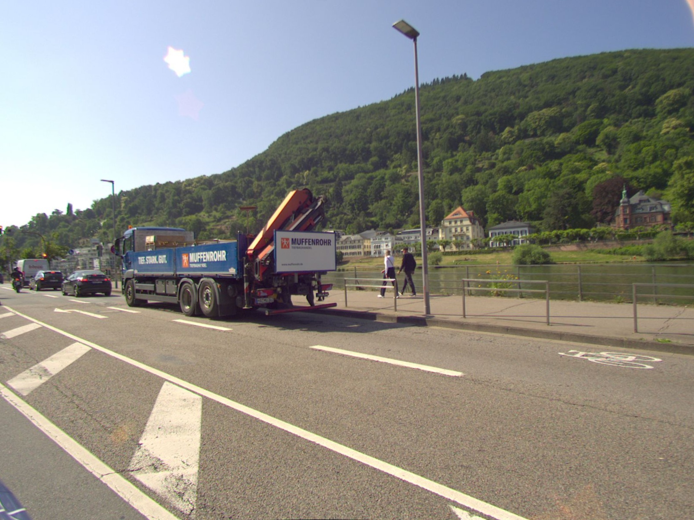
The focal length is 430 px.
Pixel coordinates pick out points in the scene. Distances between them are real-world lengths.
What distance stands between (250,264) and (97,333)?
383 cm

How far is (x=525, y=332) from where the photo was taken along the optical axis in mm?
8897

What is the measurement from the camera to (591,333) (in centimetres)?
837

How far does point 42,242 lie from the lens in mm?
53794

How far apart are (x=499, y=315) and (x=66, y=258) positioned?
5352cm

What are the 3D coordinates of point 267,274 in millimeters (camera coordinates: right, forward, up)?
(-1903, 10251, -346)

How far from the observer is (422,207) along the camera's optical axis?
37.0 feet

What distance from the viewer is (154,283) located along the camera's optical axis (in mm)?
16105

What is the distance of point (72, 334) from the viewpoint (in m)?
9.54

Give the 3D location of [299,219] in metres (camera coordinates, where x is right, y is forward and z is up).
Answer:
(-1.24, 11.01, 1.03)

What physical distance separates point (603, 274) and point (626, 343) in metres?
5.70

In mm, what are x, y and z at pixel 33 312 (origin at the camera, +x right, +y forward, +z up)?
(-11181, 14868, -1830)

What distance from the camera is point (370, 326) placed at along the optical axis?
1072 cm

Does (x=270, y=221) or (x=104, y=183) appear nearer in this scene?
(x=270, y=221)

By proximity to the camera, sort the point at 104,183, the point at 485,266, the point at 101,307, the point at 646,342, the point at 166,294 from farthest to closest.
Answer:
1. the point at 104,183
2. the point at 101,307
3. the point at 485,266
4. the point at 166,294
5. the point at 646,342

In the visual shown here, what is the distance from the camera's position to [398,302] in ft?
48.2

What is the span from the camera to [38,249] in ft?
172

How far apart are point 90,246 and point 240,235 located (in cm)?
3897

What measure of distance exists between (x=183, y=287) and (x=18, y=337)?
15.8 feet

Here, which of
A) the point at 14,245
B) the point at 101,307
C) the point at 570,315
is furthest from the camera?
the point at 14,245

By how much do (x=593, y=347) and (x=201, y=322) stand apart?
9252 mm

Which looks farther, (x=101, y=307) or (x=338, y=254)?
(x=101, y=307)

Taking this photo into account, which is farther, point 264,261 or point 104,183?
point 104,183
